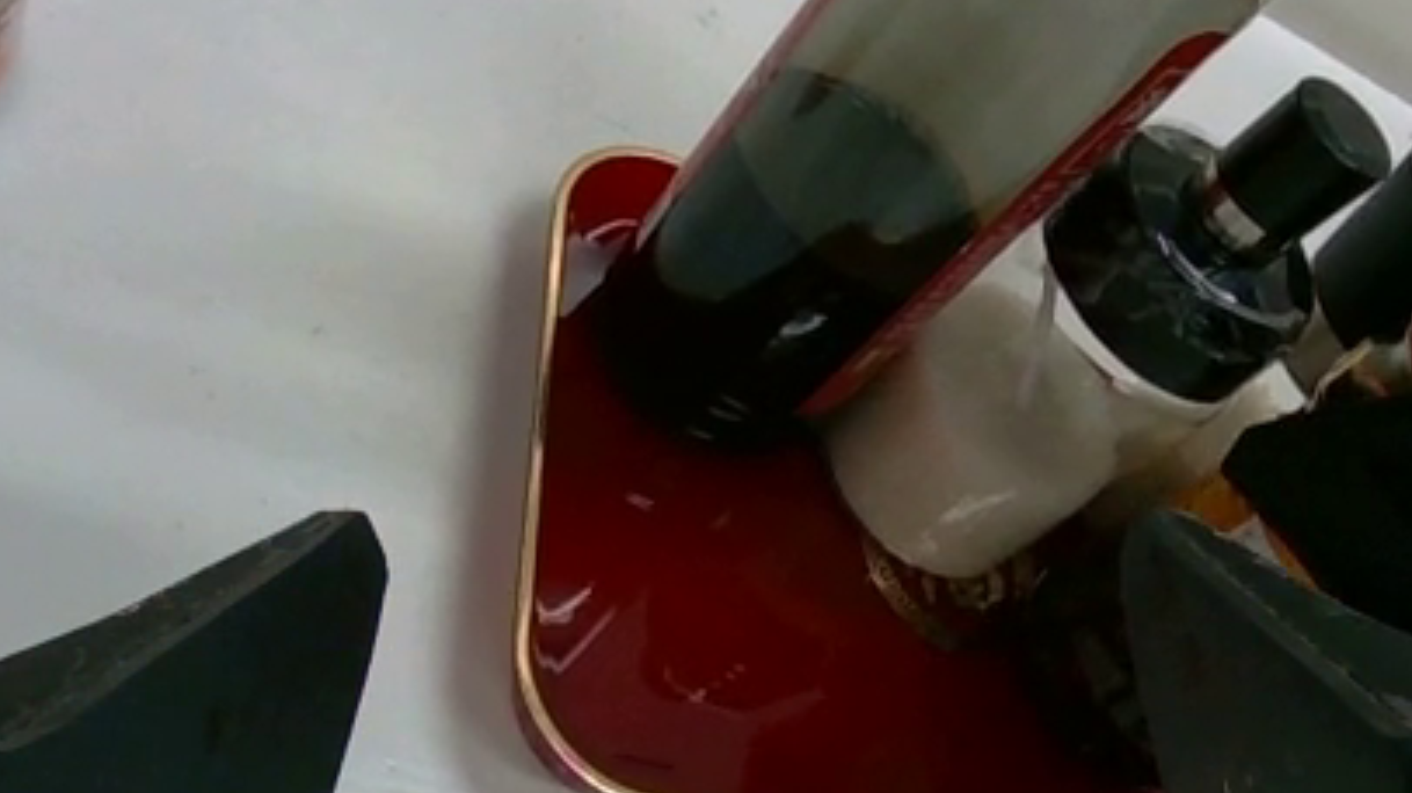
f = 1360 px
Would you say the small black cap @ (1312, 154) is wider than 5 cm?
No.
Need the small black cap @ (1312, 154)'s length.
Approximately 3.6 cm.
Distance of the red tray from the lens?
Approximately 29.2 cm.
Calculate the distance from the red tray @ (718, 666) to the small black cap @ (1312, 154).
Approximately 15.9 cm.
